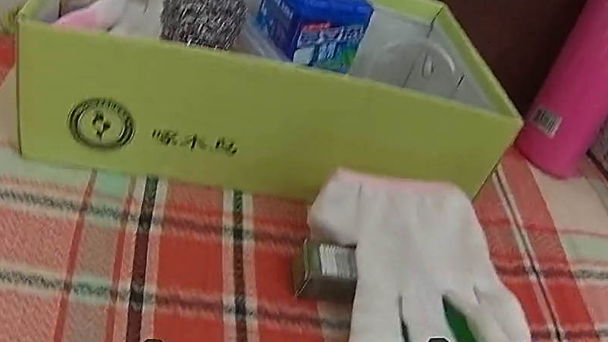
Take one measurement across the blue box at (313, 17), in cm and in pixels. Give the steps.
Actual size ≈ 7.0 cm
Endpoints: (262, 0), (365, 34)
Size in pixels = sqrt((365 - 262)^2 + (34 - 0)^2) = 108 px
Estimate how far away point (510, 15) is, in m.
0.441
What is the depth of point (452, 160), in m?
0.323
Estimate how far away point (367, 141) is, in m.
0.307
